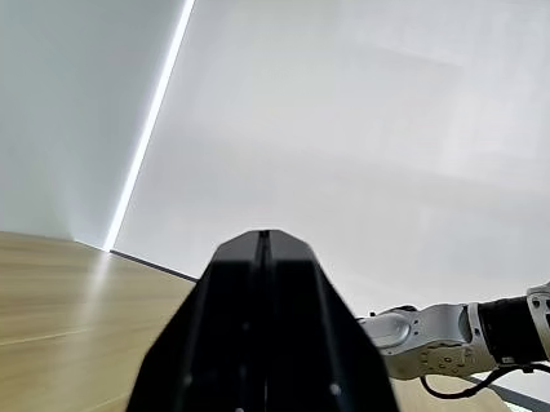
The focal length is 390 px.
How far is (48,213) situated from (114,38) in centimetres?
40.1

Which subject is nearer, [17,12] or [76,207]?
[17,12]

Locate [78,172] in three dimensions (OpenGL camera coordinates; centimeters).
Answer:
(-43.1, 7.4, -83.7)

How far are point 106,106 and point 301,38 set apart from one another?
47.5 centimetres

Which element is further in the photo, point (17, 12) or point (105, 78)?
point (105, 78)

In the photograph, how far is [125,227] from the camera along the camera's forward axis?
0.96 metres

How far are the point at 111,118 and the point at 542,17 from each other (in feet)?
3.07

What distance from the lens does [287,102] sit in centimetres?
90.7

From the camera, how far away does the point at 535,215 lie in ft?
2.56

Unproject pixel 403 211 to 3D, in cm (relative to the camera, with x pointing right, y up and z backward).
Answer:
(26.9, -1.0, -83.3)

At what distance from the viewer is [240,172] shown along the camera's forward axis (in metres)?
0.92

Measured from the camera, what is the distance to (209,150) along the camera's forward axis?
36.85 inches

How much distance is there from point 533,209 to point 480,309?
20.74 inches

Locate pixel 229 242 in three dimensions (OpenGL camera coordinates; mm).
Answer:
(-10, -8, -88)

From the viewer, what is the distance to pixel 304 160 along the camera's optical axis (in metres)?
0.89

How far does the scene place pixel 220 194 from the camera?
922 mm

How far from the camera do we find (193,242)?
0.93 metres

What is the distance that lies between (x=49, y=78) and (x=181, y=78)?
0.33 m

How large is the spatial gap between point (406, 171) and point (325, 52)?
32.8cm

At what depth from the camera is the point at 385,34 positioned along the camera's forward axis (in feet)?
2.86

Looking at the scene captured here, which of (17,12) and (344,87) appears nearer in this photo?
(17,12)
